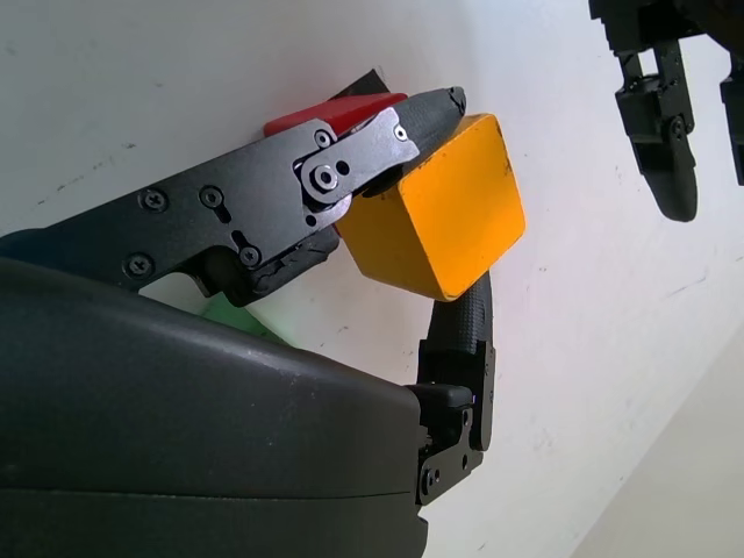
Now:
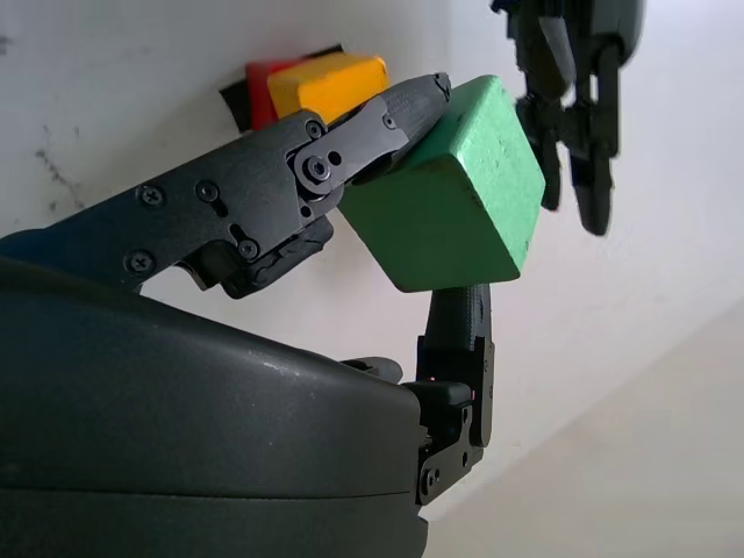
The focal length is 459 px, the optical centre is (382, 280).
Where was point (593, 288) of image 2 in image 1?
[678, 271]
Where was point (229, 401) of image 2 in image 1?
on the gripper
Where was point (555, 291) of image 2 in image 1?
[643, 287]
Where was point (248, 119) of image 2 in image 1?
hidden
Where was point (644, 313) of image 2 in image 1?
[727, 279]
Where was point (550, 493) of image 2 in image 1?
[663, 495]
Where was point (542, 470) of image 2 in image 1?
[653, 476]
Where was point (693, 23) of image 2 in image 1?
out of view
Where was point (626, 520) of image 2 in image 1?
out of view
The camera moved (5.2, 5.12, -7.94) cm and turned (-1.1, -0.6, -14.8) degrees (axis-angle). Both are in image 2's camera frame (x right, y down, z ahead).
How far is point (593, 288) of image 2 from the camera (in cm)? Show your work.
Match in image 1: (678, 271)
Lens distortion: small
With the camera's turn undone = (678, 271) rotated by (1.1, 0.6, 14.8) degrees = (678, 339)
Parallax in x = 678 - 593 = 85 px
Pixels from centre = 678 - 382 = 296 px
Depth = (focal length * move right - pixels from centre * move ahead) / parallax = (459 * 5.2 - 296 * (-7.94)) / 85 = (2386.8 - (-2350.24)) / 85 = 4737.04 / 85 = 55.7 cm
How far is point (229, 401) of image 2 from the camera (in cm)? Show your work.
Match in image 1: it moves with the camera, so can't triangulate
Depth by eye ≈ 6.0 cm
